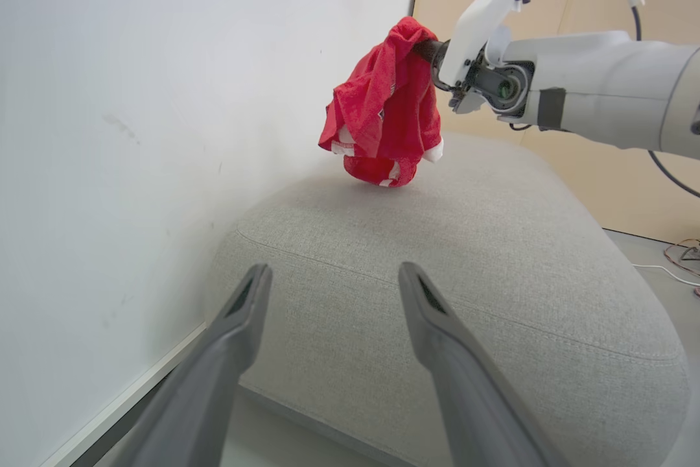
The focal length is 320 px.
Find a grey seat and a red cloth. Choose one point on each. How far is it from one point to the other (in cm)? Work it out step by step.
Grey seat: pixel (486, 221), depth ≈ 41.0 cm
Red cloth: pixel (382, 125), depth ≈ 41.2 cm
Offset across the image ≈ 18.5 cm
Depth offset = 41.2 − 41.0 = 0.2 cm
Total distance = √(offset across the image² + depth offset²) = √(18.5² + 0.2²) = 18.5 cm
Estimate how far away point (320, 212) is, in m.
0.419
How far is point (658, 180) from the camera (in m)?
1.125
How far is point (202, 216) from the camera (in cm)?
53.2
